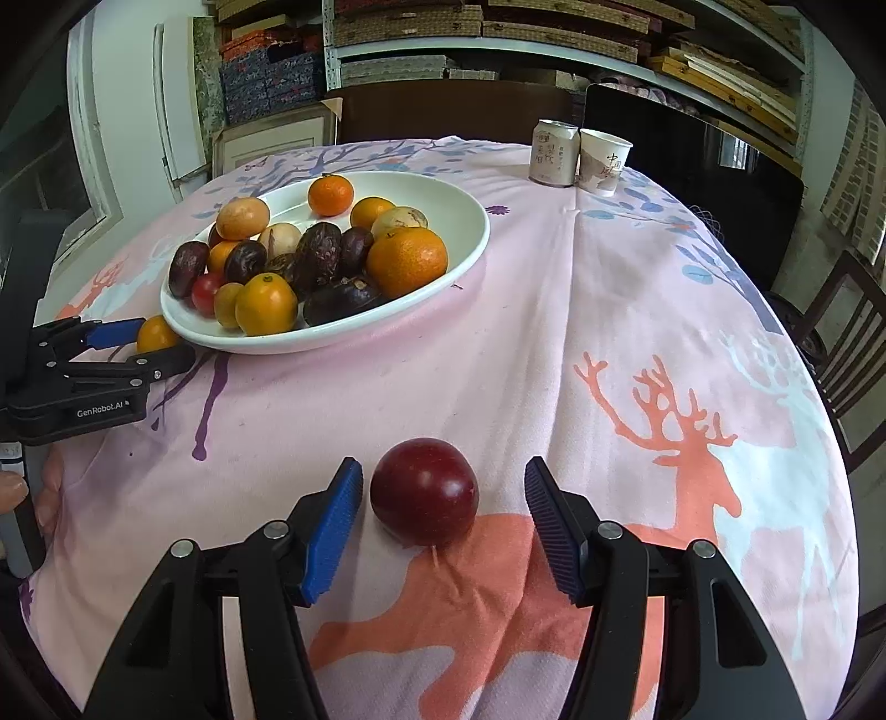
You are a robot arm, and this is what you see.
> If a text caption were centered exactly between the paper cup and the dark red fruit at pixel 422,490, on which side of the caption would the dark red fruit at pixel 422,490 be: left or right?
left
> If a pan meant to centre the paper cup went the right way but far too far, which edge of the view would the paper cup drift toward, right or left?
left
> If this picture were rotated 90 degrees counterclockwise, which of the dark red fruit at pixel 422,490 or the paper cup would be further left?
the paper cup
